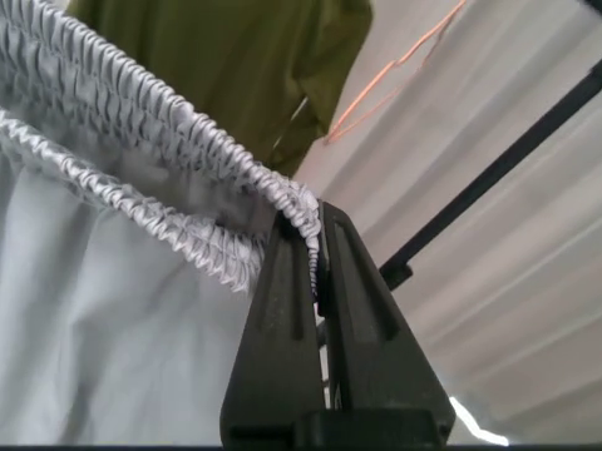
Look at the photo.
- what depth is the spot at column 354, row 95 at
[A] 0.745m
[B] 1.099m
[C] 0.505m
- B
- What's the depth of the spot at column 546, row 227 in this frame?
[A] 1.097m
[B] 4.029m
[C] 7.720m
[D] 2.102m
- A
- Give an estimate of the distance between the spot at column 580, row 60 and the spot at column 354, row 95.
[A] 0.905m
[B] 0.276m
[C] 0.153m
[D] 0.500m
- D
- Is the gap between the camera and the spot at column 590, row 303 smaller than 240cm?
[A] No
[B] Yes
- B
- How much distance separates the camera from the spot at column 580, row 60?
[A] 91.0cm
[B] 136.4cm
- A
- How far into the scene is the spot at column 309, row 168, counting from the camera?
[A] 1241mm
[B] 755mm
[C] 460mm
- A
